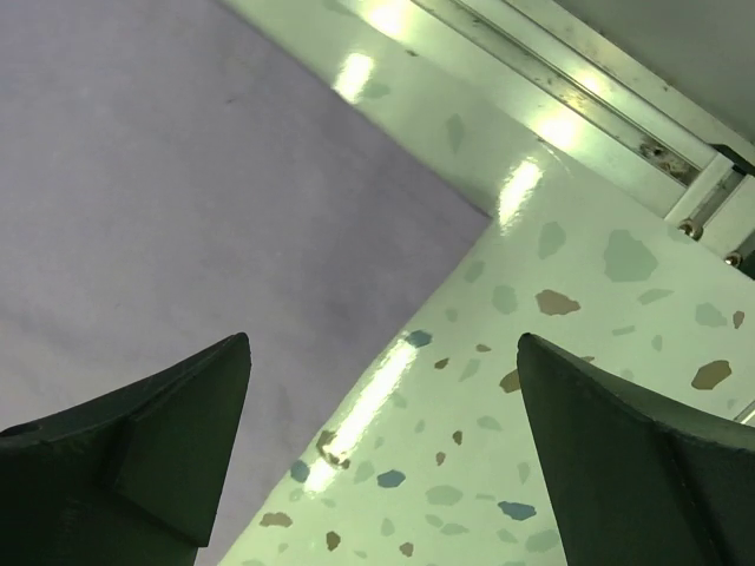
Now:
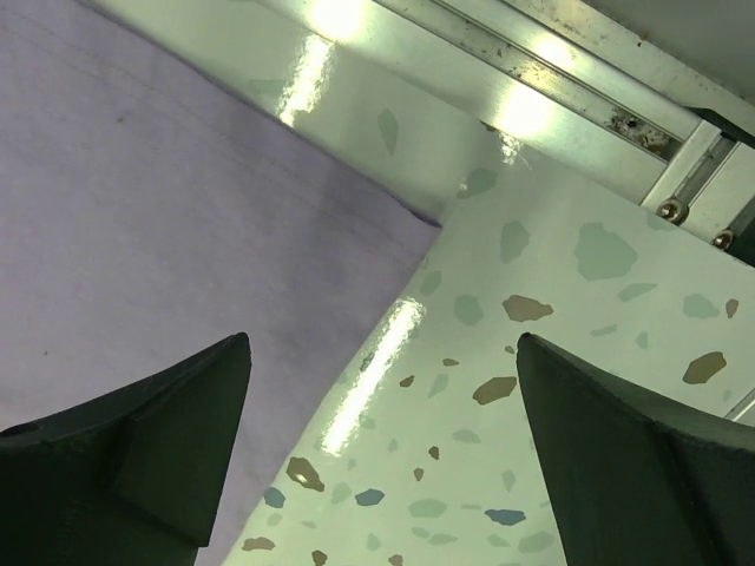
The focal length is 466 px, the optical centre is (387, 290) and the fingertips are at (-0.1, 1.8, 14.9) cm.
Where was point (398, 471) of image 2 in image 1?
[421, 453]
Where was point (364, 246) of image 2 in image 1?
[422, 231]
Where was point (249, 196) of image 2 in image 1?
[328, 178]
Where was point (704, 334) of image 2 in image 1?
[713, 342]
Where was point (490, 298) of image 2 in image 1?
[525, 290]
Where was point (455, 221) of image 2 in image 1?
[503, 216]
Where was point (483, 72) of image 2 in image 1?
[536, 95]
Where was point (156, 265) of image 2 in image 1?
[233, 232]
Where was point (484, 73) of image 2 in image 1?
[536, 96]
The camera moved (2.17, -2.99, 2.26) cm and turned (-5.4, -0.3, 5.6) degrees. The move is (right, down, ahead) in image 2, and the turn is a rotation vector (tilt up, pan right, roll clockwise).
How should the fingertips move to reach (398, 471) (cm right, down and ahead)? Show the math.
Match in image 1: (421, 453)
Lens distortion: small
Without the rotation = (421, 453) rotated by (5.4, 0.3, -5.6) degrees = (436, 401)
Disparity in y = 401 - 471 = -70 px
Pixels from centre = 401 - 290 = 111 px
Depth = (focal length * move down - pixels from centre * move ahead) / disparity = (466 * (-2.99) - 111 * 2.26) / (-70) = (-1393.34 - 250.86) / (-70) = -1644.2 / (-70) = 23.5 cm
Right of the camera = (x - centre x) * depth / focal length = (398 - 387) * 23.5 / 466 = 0.6 cm
Down from the camera = (y - centre y) * depth / focal length = (471 - 290) * 23.5 / 466 = 9.1 cm
From the fingertips = (right, down, depth) - fingertips = (0.6, 9.1, 23.5) - (-0.1, 1.8, 14.9) = (0.7, 7.3, 8.6) cm
Between the fingers? no
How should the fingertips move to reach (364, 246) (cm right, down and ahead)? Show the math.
Match in image 1: (422, 231)
Lens distortion: small
Without the rotation = (422, 231) rotated by (5.4, 0.3, -5.6) degrees = (417, 182)
Disparity in y = 182 - 246 = -64 px
Pixels from centre = 182 - 290 = -108 px
Depth = (focal length * move down - pixels from centre * move ahead) / disparity = (466 * (-2.99) - (-108) * 2.26) / (-64) = (-1393.34 - (-244.08)) / (-64) = -1149.26 / (-64) = 18.0 cm
Right of the camera = (x - centre x) * depth / focal length = (364 - 387) * 18.0 / 466 = -0.9 cm
Down from the camera = (y - centre y) * depth / focal length = (246 - 290) * 18.0 / 466 = -1.7 cm
From the fingertips = (right, down, depth) - fingertips = (-0.9, -1.7, 18.0) - (-0.1, 1.8, 14.9) = (-0.8, -3.5, 3.1) cm
Between the fingers? no
